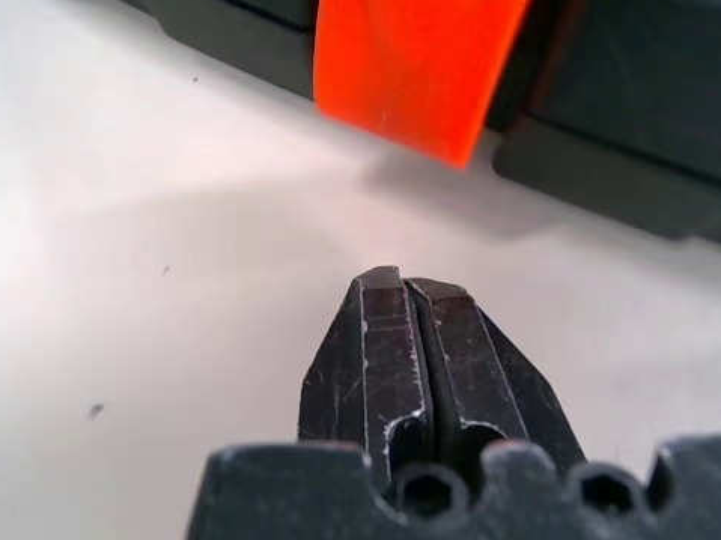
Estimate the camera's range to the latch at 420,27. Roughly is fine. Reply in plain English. From the viewpoint of this photo, the latch at 420,27 is 8 centimetres away.
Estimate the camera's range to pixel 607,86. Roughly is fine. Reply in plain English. From the viewpoint of this photo, pixel 607,86 is 9 centimetres away.
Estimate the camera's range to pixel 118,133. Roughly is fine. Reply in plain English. From the viewpoint of this photo, pixel 118,133 is 12 centimetres away.
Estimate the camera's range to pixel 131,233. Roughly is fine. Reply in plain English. From the viewpoint of this photo, pixel 131,233 is 12 centimetres away.
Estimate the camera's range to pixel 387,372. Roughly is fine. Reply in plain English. From the viewpoint of this photo, pixel 387,372 is 7 centimetres away.
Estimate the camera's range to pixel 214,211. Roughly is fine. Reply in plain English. From the viewpoint of this photo, pixel 214,211 is 12 centimetres away.
